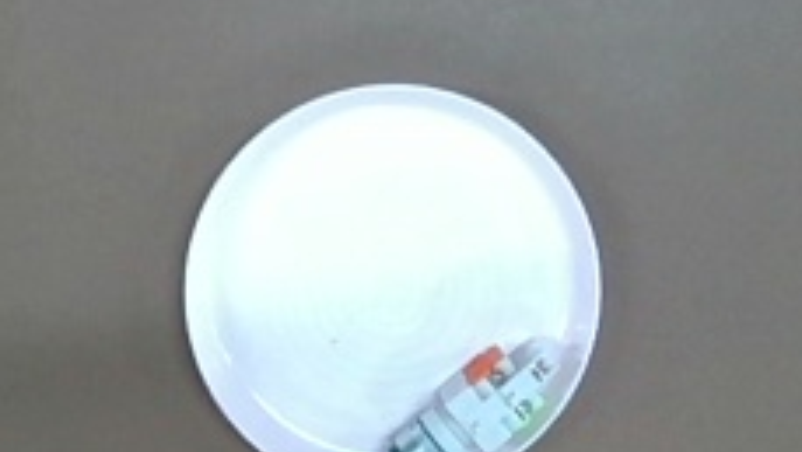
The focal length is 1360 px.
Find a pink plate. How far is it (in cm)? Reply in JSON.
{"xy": [393, 292], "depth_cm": 61.2}
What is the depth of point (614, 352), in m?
0.619
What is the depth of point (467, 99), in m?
0.589
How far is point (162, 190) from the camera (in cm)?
61.0
